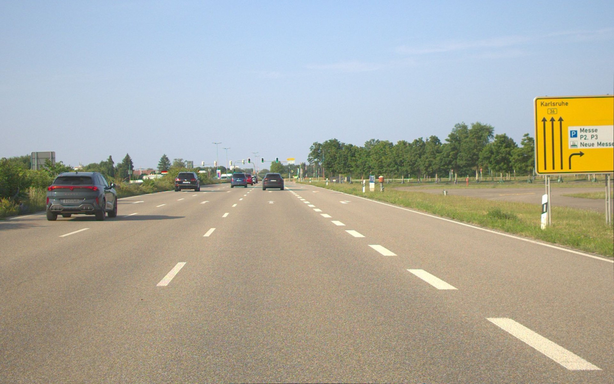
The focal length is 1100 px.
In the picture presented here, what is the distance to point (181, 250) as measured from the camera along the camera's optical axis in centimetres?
2193

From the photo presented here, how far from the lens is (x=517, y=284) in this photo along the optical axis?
15.5 metres

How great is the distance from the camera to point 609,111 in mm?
30997

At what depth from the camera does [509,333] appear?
1059 cm

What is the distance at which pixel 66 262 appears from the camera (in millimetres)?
18812

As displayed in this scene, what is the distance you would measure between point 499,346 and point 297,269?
8.10m

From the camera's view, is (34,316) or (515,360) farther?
(34,316)

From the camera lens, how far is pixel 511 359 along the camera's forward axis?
9181mm

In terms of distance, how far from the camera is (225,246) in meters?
23.2

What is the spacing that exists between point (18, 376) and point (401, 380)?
115 inches

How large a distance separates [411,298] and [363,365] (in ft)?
16.1

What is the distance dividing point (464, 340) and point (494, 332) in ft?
2.04

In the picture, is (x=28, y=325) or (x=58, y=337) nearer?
(x=58, y=337)

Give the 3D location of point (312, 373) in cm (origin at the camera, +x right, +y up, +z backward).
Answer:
(6, -142, -844)

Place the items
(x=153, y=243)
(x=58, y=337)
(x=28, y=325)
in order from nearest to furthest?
1. (x=58, y=337)
2. (x=28, y=325)
3. (x=153, y=243)

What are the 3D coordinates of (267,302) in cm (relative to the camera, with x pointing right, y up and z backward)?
(-45, -137, -1314)

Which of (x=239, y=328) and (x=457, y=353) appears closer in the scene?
(x=457, y=353)

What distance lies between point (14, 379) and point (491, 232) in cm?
2191

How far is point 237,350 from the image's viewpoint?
378 inches

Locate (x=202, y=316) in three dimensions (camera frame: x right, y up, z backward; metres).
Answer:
(-1.10, -1.36, -11.77)

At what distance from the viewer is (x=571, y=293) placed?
1424 centimetres

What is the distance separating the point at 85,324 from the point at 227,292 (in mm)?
3511

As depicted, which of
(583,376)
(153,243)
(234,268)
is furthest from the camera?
(153,243)
